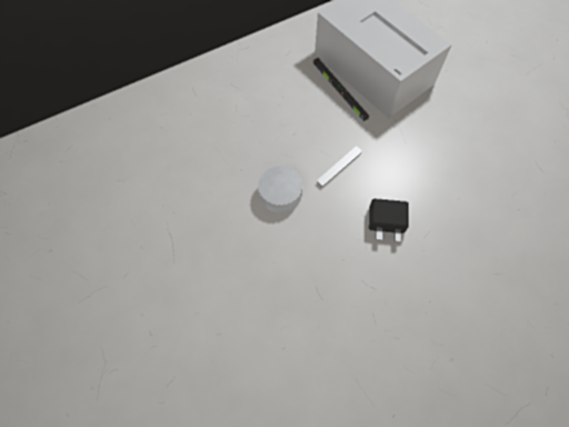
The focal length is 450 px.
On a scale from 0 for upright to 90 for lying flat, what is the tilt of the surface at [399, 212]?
roughly 90°
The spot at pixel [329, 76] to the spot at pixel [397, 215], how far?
roughly 9.4in
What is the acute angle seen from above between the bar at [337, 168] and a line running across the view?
roughly 44°
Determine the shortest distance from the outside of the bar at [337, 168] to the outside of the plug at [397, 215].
roughly 2.4in
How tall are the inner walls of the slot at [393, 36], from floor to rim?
roughly 0.2in
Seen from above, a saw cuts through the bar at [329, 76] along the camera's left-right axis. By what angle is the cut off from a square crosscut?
roughly 32°
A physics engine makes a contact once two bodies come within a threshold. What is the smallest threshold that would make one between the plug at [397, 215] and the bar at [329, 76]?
roughly 5.1in
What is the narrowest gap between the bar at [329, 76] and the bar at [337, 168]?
roughly 1.9in
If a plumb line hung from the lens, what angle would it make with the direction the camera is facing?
roughly 25°
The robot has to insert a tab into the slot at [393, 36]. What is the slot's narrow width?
roughly 1.2in
